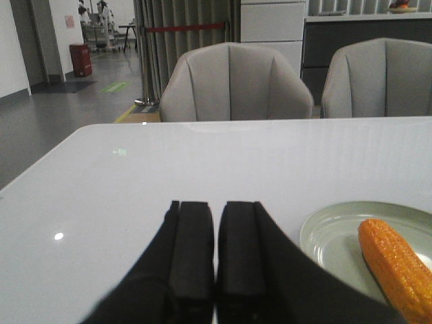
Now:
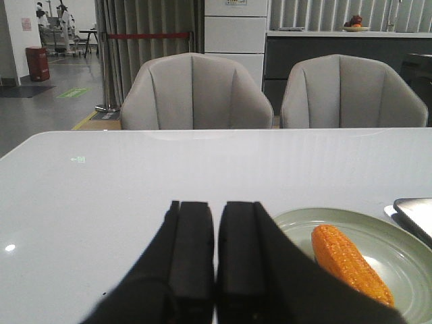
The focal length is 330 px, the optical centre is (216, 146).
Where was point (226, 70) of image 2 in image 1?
[264, 59]
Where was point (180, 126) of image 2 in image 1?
[218, 117]
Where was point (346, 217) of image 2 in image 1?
[396, 212]
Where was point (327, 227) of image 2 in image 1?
[375, 222]
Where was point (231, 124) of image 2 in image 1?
[269, 114]
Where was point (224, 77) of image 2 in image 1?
[262, 67]
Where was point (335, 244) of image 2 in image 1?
[384, 240]
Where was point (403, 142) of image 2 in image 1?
out of view
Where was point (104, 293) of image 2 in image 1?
hidden
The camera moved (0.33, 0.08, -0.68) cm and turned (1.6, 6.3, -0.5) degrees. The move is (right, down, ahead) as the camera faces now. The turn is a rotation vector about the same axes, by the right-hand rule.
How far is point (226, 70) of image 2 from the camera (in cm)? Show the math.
In image 1: (264, 59)
Lens distortion: small
Corrected for the turn = (264, 59) rotated by (-1.6, -6.3, 0.5) degrees = (228, 70)
Shift in x = 228 - 226 = 2 px, too small to triangulate
Estimated depth ≈ 113.1 cm
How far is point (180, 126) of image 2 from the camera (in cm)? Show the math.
In image 1: (218, 117)
Lens distortion: small
Corrected for the turn = (218, 117) rotated by (-1.6, -6.3, 0.5) degrees = (182, 126)
Shift in x = 182 - 180 = 2 px, too small to triangulate
Estimated depth ≈ 113.8 cm
